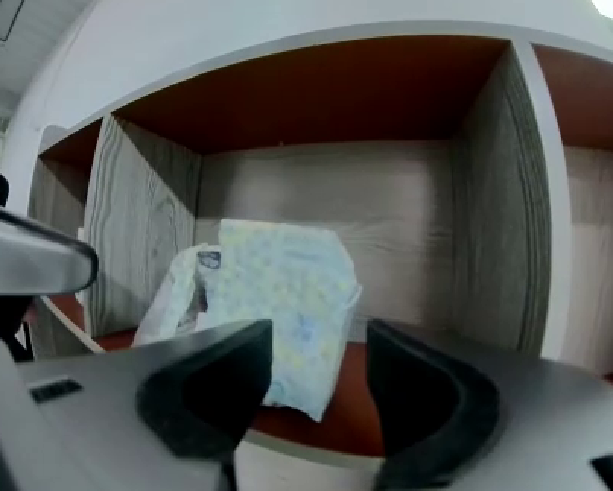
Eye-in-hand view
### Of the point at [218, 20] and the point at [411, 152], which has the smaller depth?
The point at [411, 152].

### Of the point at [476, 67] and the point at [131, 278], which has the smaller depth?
The point at [476, 67].

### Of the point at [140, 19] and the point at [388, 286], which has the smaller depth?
The point at [388, 286].

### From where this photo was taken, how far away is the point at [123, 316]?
19.3 centimetres.

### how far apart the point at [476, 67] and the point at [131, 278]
32.2 centimetres.

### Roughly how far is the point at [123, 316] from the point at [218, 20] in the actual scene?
45.9 centimetres.

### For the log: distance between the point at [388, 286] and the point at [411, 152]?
13.1 centimetres.

